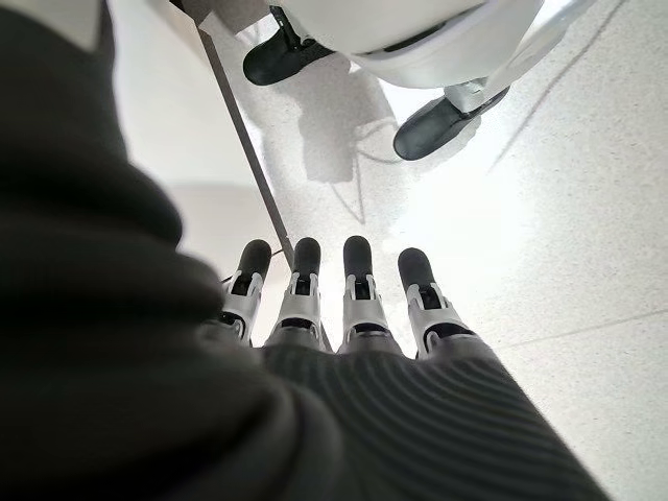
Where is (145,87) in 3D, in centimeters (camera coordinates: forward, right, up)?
(34.9, -18.0, 18.5)

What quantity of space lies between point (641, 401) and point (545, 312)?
0.218 m

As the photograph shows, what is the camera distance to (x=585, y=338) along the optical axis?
51.1cm

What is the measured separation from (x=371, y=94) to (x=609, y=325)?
0.542 metres

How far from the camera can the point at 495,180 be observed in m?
0.505

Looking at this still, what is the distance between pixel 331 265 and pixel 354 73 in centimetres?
33.9

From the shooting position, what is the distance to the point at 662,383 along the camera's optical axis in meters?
0.488

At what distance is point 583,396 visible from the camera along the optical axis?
52.7cm

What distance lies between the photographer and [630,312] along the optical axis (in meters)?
0.485

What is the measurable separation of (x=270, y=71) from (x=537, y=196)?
0.478 m

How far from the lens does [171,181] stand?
33.5 centimetres

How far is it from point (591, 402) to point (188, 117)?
78.0 centimetres

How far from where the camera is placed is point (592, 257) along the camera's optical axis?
486 millimetres

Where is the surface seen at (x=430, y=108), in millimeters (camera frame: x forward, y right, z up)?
(492, 194, 227)

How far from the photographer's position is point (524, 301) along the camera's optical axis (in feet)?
1.726

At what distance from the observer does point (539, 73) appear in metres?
0.462

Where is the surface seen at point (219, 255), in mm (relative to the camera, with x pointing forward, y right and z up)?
(370, -103, -3)

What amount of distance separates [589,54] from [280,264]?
1.796ft
